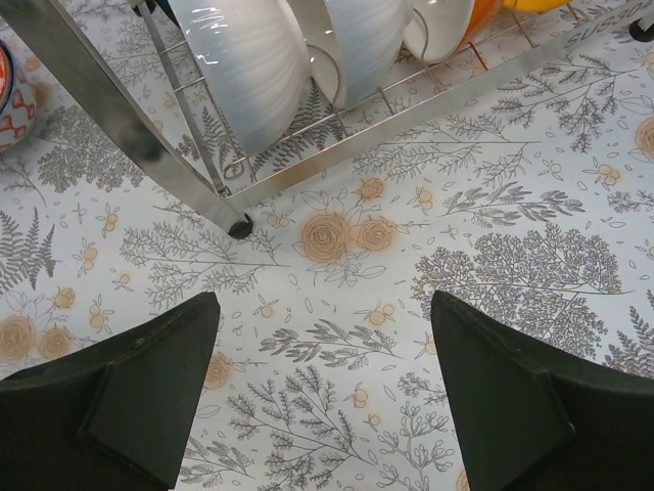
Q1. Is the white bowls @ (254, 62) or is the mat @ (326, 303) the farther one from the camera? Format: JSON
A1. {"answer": "mat"}

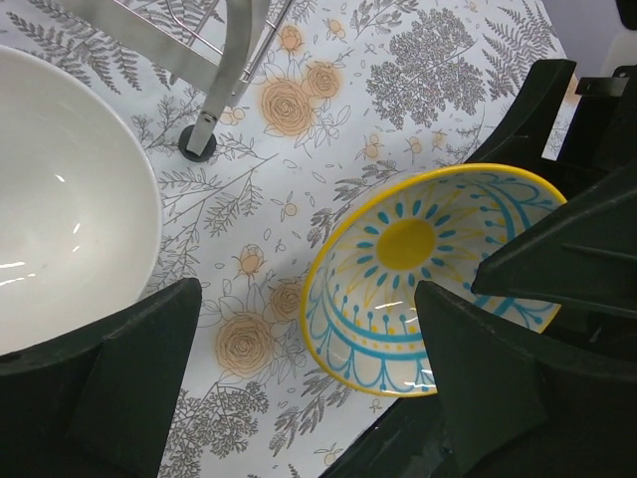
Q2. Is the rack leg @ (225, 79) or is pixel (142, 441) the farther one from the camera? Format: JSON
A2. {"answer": "rack leg @ (225, 79)"}

